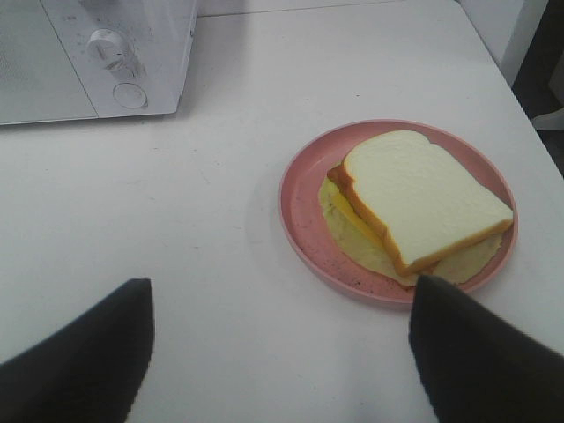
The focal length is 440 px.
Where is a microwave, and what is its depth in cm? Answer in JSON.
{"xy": [81, 59], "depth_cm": 45.7}
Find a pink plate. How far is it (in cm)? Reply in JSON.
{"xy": [310, 238], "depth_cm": 41.0}
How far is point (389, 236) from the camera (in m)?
0.369
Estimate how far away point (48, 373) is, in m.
0.073
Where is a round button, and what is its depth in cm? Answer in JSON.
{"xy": [129, 96], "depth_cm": 49.6}
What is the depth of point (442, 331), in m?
0.102
